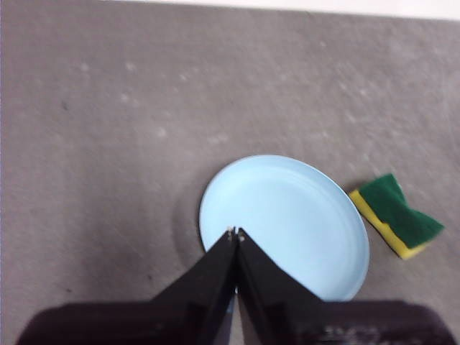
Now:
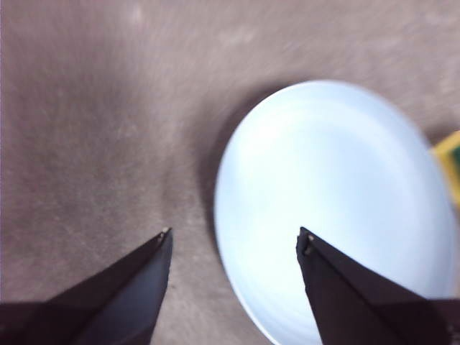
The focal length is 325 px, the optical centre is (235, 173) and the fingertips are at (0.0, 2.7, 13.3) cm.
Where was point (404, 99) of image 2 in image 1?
[333, 166]
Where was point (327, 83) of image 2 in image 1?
[271, 156]
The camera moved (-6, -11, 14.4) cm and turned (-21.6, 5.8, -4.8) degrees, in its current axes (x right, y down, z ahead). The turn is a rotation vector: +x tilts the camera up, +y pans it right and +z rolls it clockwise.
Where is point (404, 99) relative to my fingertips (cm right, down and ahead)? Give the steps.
In image 1: (333, 166)
Lens distortion: small
With the camera's turn undone = (333, 166) rotated by (21.6, -5.8, 4.8) degrees = (310, 46)
Disparity in x = 310 − 404 = -94 px
Pixels from centre = 310 − 235 = 75 px
Depth = (focal length × move right − pixels from centre × move ahead) ÷ disparity = (325 × (-6) − 75 × 14.4) ÷ (-94) = (-1950 − 1080) ÷ (-94) = -3030 ÷ (-94) = 32.2 cm
Right of the camera ≈ 16.5 cm
Down from the camera ≈ -7.2 cm
Offset = (right, down, depth) − fingertips = (16.5, -7.2, 32.2) − (0.0, 2.7, 13.3) = (16.5, -9.9, 18.9) cm
If I closed now, would that point be between the fingertips? no
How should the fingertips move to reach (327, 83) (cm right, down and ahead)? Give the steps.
In image 1: (271, 156)
Lens distortion: small
With the camera's turn undone = (271, 156) rotated by (21.6, -5.8, 4.8) degrees = (246, 27)
Disparity in x = 246 − 327 = -81 px
Pixels from centre = 246 − 235 = 11 px
Depth = (focal length × move right − pixels from centre × move ahead) ÷ disparity = (325 × (-6) − 11 × 14.4) ÷ (-81) = (-1950 − 158.4) ÷ (-81) = -2108.4 ÷ (-81) = 26.0 cm
Right of the camera = (x − centre x) × depth ÷ focal length = (327 − 235) × 26.0 ÷ 325 = 7.4 cm
Down from the camera = (y − centre y) × depth ÷ focal length = (83 − 173) × 26.0 ÷ 325 = -7.2 cm
Offset = (right, down, depth) − fingertips = (7.4, -7.2, 26.0) − (0.0, 2.7, 13.3) = (7.4, -9.9, 12.7) cm
If I closed now, would that point be between the fingertips? no
